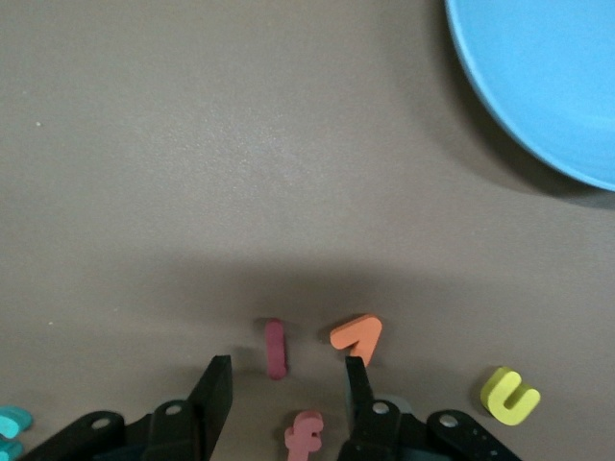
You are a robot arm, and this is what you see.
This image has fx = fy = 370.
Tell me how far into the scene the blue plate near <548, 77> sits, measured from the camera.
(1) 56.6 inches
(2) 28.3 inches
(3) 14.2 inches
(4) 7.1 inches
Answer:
4
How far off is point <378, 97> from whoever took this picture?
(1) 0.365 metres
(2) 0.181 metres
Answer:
2
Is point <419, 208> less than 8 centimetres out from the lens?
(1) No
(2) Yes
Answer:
1
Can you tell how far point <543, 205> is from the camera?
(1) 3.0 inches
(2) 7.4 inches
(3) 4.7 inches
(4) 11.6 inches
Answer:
2
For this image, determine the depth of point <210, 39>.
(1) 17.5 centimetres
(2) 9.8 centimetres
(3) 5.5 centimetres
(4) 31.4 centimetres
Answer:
1
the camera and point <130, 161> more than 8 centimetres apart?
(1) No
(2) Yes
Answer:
2
